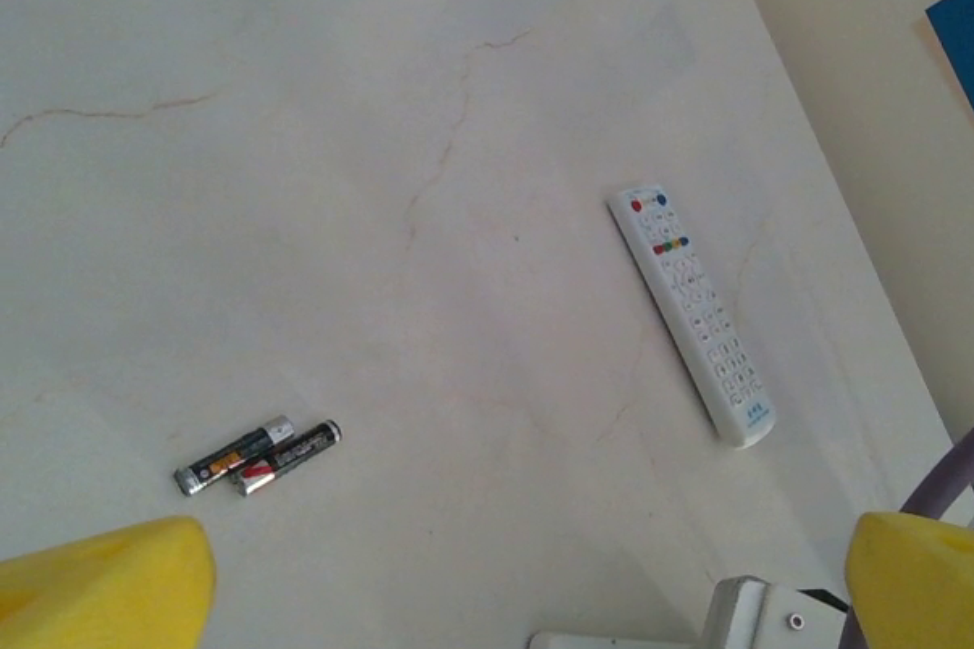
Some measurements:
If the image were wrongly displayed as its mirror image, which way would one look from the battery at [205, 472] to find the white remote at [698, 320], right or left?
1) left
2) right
1
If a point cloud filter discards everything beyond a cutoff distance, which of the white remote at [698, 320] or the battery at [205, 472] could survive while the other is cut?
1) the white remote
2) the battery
2
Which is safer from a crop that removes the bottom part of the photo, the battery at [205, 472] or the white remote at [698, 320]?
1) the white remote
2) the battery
1
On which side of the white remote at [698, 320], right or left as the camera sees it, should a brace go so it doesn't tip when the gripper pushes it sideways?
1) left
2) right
2
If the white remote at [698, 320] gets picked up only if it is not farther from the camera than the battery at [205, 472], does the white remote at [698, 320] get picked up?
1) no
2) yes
1
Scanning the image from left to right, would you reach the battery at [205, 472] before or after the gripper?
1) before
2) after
1
